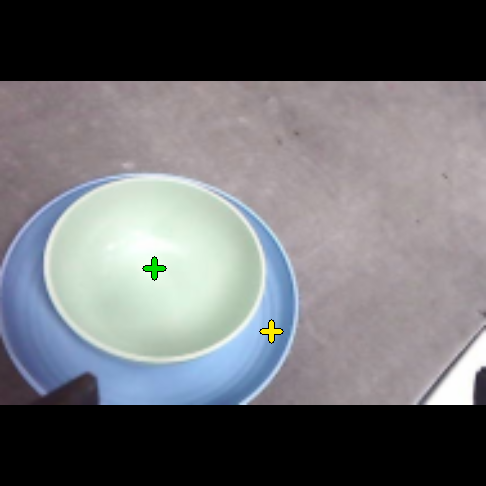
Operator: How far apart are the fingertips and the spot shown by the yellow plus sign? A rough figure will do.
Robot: 253 millimetres
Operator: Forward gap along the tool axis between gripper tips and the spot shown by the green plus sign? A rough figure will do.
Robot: 251 millimetres
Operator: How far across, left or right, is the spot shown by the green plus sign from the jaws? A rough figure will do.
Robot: 102 millimetres left
